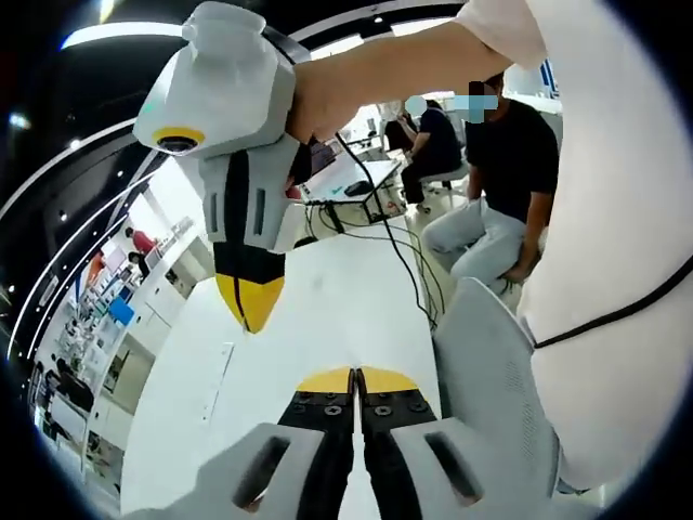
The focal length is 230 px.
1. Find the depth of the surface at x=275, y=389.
Seen from the camera, the surface at x=275, y=389 lies at a depth of 45.3cm.
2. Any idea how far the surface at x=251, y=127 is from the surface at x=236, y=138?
The distance of the surface at x=251, y=127 from the surface at x=236, y=138 is about 1.1cm.
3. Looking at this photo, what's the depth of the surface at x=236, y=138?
The surface at x=236, y=138 sits 8.8cm from the camera.
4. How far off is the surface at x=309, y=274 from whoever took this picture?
The estimated depth of the surface at x=309, y=274 from the camera is 75.4cm.
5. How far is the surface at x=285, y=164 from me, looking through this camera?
The camera's distance to the surface at x=285, y=164 comes out to 11.1cm.
